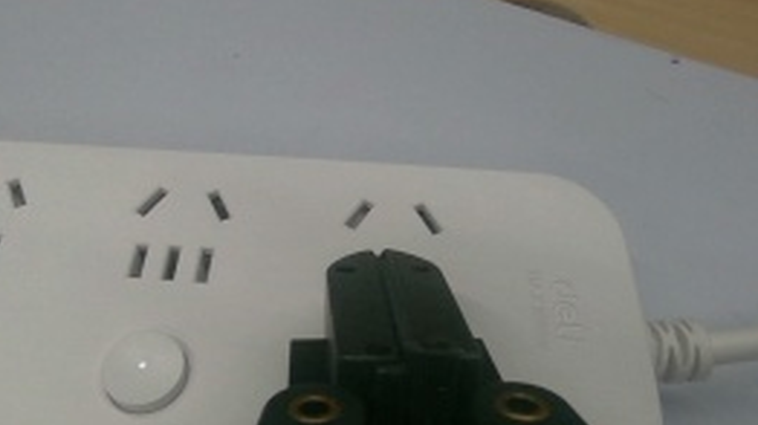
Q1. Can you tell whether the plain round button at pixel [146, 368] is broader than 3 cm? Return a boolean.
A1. false

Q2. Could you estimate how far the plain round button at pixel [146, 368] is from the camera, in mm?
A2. 106

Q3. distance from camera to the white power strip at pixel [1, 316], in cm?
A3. 11.2

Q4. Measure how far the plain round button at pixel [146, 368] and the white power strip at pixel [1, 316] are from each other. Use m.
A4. 0.029

